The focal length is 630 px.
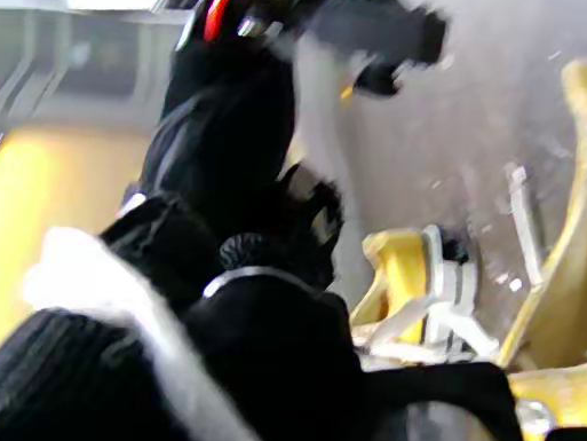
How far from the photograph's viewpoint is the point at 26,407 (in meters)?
0.082

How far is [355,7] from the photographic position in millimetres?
202

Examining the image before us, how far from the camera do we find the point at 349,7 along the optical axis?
0.668 feet

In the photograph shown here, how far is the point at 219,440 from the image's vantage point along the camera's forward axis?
0.085 meters

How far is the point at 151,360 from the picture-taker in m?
0.091

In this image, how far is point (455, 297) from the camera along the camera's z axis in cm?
37.1

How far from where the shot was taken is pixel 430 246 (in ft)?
1.237
